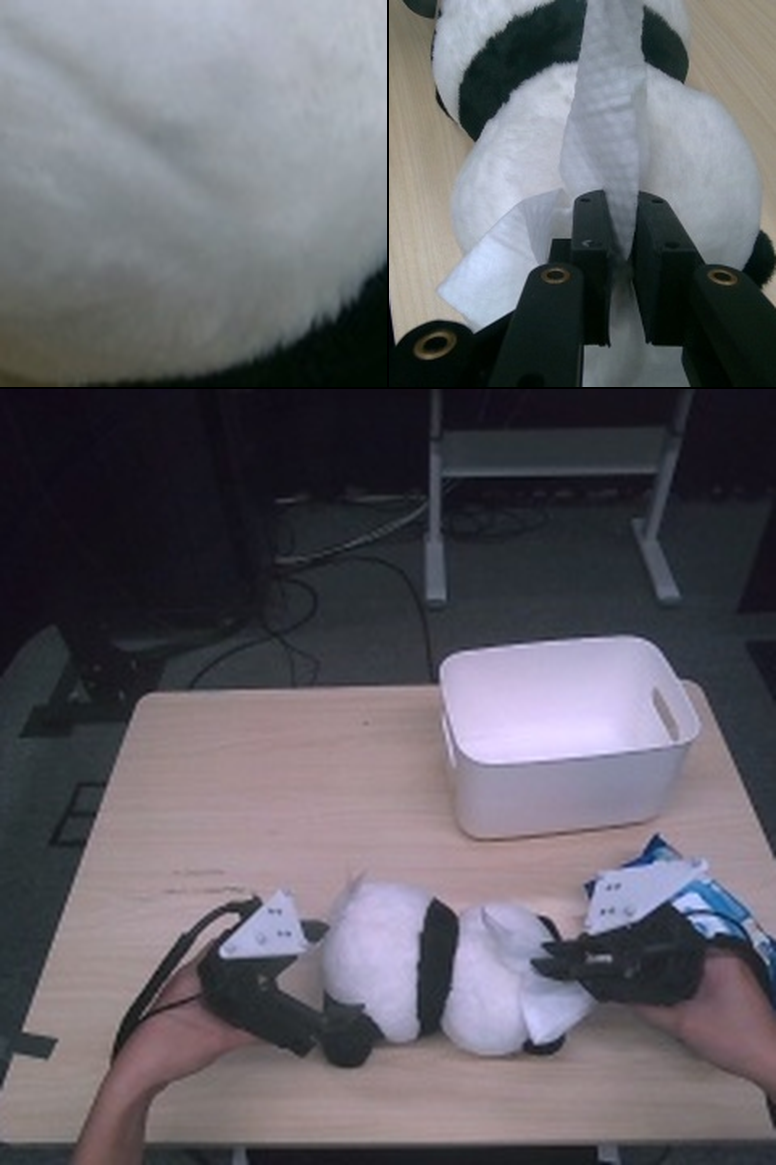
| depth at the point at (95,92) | 3 inches |
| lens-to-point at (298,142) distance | 3 inches |
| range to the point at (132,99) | 3 inches |
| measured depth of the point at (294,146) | 3 inches |
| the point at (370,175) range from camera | 4 inches |
